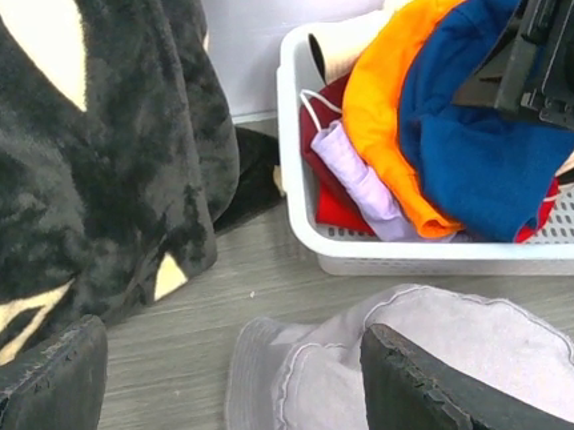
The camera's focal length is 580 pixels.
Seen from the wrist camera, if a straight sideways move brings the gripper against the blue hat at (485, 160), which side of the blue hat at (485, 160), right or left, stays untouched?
right

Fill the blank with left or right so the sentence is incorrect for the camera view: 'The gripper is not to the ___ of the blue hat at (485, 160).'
left

